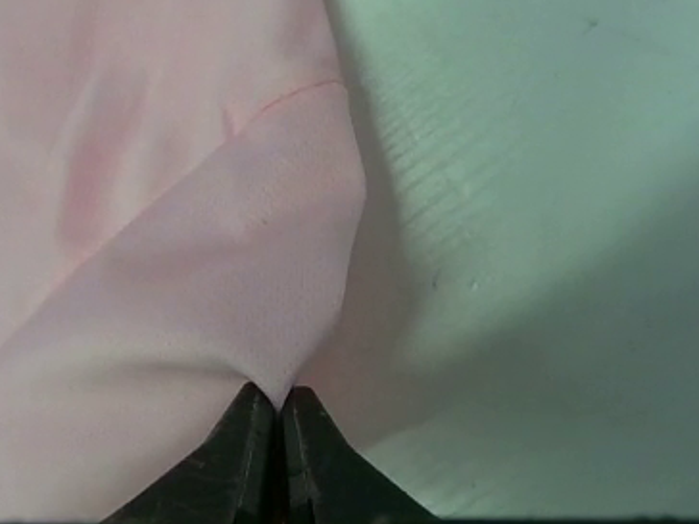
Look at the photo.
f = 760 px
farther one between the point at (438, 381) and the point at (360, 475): The point at (438, 381).
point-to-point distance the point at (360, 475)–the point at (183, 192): 11.3 centimeters.
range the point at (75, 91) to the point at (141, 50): 2.1 centimeters.
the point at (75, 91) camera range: 19.7 centimeters.
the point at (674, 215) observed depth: 16.8 centimeters.
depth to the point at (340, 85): 18.1 centimeters.
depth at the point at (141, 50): 19.3 centimeters.
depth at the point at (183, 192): 18.9 centimeters.
